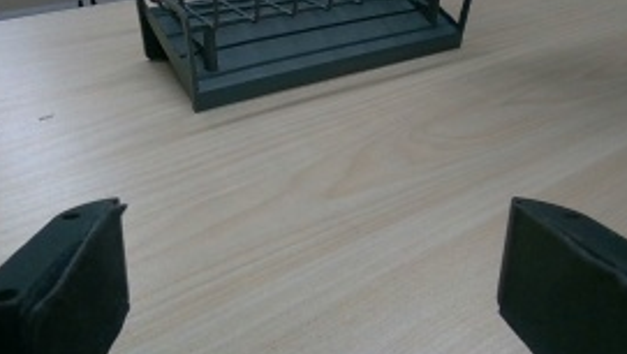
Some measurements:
1. At what distance from the camera does the spot at pixel (65, 123) appear in m?
Approx. 0.294 meters.
2. At what distance from the camera does the spot at pixel (454, 133) appear in m?
Approx. 0.317 meters.
3. At what distance from the camera does the spot at pixel (56, 130) appear in m?
Approx. 0.287 meters.
4. At what distance from the camera does the spot at pixel (223, 98) appear in m?
Approx. 0.322 meters.
5. At what distance from the camera does the spot at pixel (408, 271) appear in m?
Approx. 0.217 meters.
6. At what distance from the camera does the spot at pixel (133, 63) appear in m?
Approx. 0.373 meters.
7. Distance between the spot at pixel (392, 79) and the spot at pixel (65, 123) please
Give it in m.
Approx. 0.226 meters.
8. Length of the straight line joining the spot at pixel (223, 98) and the spot at pixel (133, 63) in m?
Approx. 0.101 meters.
